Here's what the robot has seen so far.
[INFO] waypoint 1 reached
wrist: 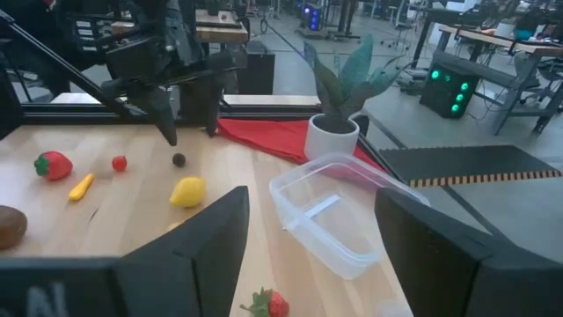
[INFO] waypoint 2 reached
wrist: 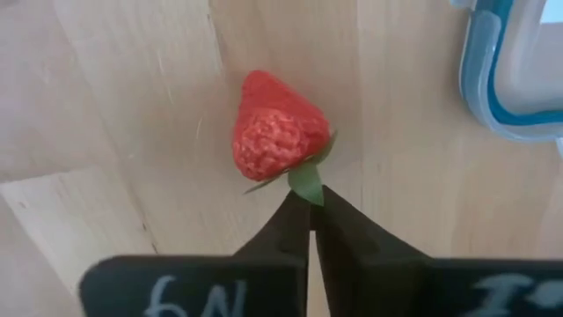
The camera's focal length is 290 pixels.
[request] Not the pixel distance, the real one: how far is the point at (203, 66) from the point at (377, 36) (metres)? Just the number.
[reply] 0.06
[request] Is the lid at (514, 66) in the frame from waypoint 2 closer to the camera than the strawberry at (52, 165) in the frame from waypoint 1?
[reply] yes
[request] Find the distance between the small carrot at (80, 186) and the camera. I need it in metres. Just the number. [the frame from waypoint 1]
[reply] 0.44
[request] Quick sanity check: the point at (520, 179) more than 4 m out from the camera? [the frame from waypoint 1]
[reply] no
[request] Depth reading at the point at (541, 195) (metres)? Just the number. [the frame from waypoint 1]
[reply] 2.00
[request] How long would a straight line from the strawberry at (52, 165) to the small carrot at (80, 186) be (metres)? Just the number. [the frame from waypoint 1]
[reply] 0.06
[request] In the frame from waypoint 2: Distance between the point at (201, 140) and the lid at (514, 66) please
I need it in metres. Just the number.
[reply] 0.11
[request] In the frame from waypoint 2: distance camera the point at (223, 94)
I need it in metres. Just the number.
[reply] 0.10
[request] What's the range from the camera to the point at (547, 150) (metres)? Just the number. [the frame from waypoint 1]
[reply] 2.62
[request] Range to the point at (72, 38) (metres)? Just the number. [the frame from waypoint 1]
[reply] 1.68
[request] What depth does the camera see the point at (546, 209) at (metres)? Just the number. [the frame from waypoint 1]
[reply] 1.87
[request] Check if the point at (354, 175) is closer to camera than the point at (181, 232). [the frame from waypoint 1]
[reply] no
